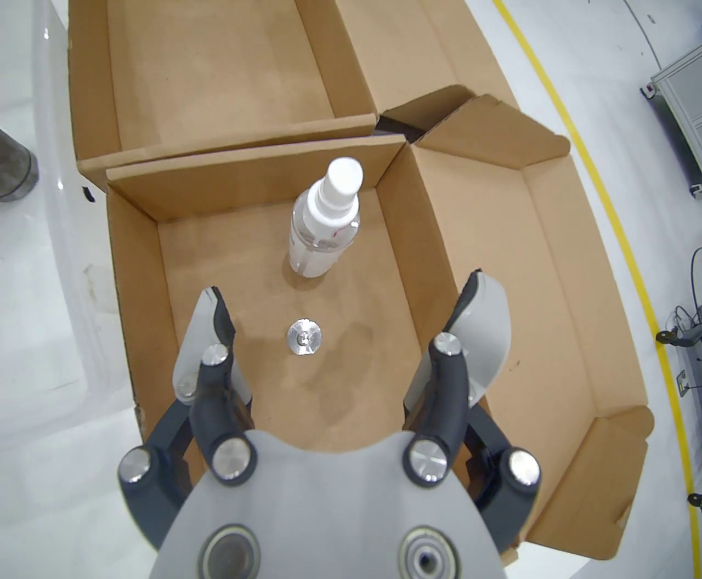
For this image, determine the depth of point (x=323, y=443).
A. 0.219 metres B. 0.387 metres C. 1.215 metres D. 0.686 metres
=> A.
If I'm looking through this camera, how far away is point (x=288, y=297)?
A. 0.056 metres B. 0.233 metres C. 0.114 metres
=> B.
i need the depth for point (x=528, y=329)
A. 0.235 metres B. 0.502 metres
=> A.
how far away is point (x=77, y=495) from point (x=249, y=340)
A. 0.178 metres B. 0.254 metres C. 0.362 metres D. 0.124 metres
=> A.
